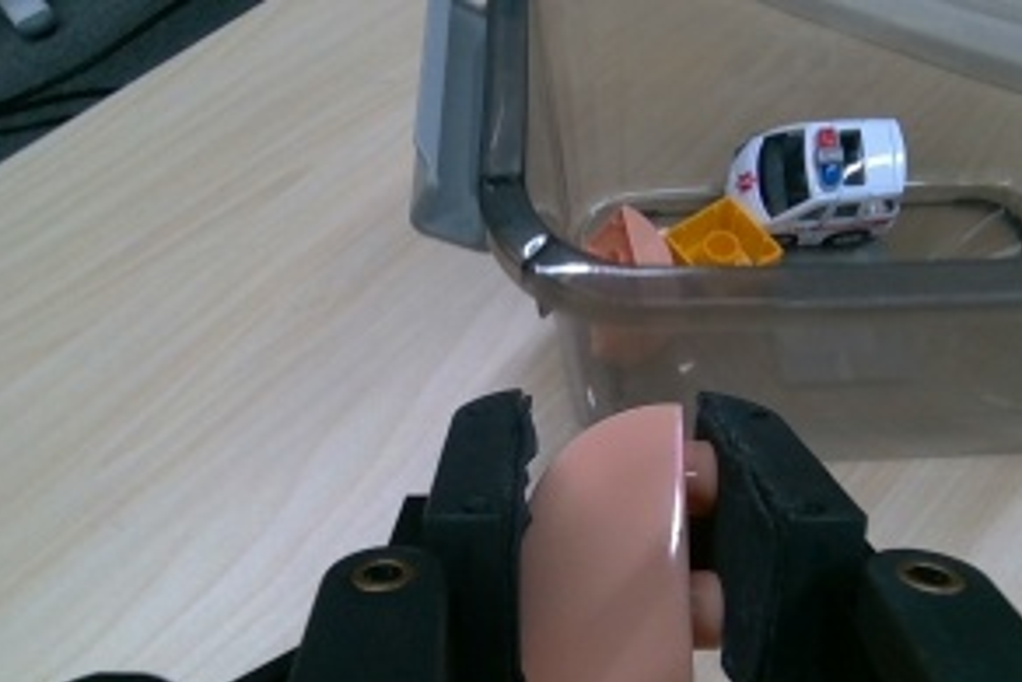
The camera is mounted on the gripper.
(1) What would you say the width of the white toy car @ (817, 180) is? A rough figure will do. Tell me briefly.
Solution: The real-world width of the white toy car @ (817, 180) is close to 4 centimeters.
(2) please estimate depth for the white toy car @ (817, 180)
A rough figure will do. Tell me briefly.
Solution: The white toy car @ (817, 180) sits 27 centimeters from the camera.
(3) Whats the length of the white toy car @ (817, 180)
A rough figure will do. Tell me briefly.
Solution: The object referred to as the white toy car @ (817, 180) is roughly 6 centimeters long.
